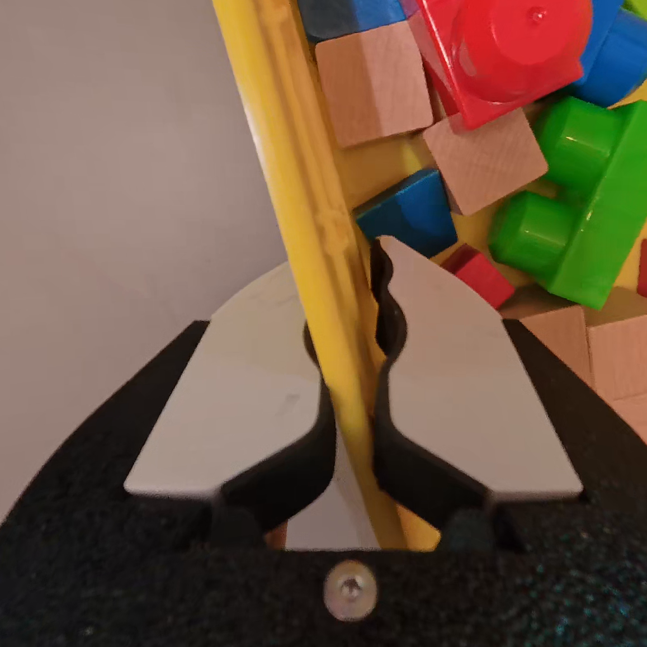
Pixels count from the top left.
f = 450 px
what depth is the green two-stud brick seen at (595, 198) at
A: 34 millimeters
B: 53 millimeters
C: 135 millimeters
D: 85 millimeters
C: 135 millimeters
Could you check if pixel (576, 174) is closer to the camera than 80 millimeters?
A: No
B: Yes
A: No
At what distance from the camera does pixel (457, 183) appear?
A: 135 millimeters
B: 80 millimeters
A: 135 millimeters
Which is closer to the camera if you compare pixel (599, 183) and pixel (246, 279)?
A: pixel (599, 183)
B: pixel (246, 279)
A: pixel (599, 183)
